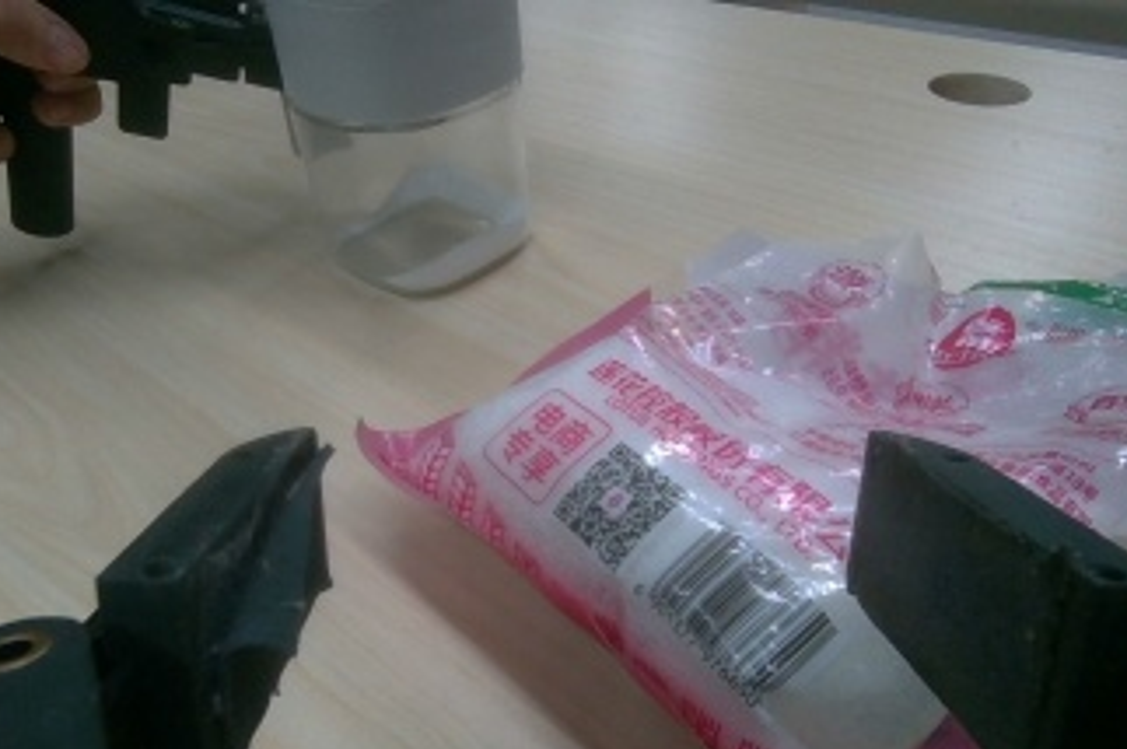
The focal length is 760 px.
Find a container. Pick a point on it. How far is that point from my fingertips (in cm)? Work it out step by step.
Where the fingertips would meet: pixel (577, 464), depth ≈ 11.2 cm
Container: pixel (414, 141), depth ≈ 25.2 cm
Ahead = object depth - fingertip depth = 25.2 - 11.2 = 14.0 cm
Right of the fingertips ≈ -4.3 cm
Down from the fingertips ≈ -9.9 cm
Straight-line distance = √(ahead² + right² + down²) = √(14.0² + (-4.3)² + (-9.9)²) = 17.7 cm
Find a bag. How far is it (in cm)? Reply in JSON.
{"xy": [754, 470], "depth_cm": 14.9}
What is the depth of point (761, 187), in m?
0.341
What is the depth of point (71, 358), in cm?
28.1
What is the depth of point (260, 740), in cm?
16.9
